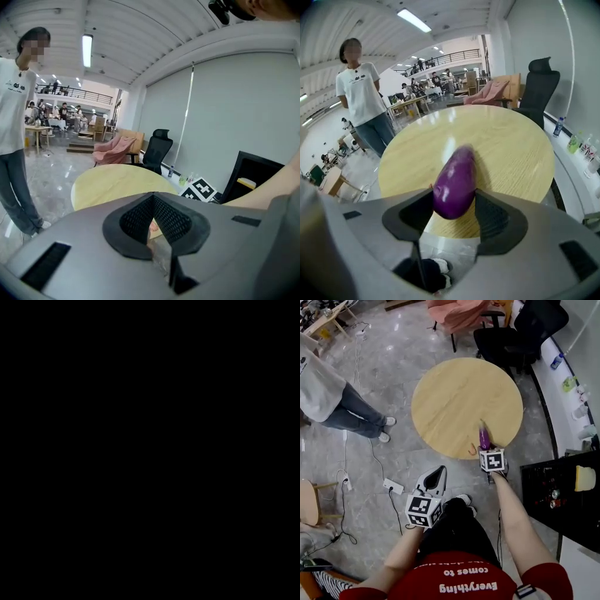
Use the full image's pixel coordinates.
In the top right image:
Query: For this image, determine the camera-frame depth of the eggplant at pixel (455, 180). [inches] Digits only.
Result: 3.6
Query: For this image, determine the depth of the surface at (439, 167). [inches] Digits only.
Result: 7.7
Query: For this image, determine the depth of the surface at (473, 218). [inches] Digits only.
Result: 4.3
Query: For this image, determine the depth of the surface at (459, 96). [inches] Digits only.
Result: 143.6
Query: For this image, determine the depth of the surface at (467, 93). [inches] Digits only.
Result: 138.1
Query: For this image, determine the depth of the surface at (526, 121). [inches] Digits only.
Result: 10.4
